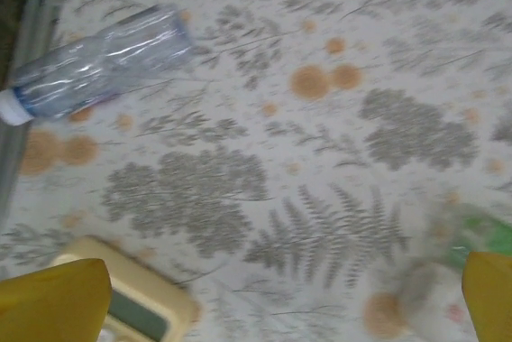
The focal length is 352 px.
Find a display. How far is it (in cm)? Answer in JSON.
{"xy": [134, 313], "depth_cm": 28.7}
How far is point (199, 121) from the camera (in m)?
0.358
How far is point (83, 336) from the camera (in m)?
0.084
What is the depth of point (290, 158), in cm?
35.4
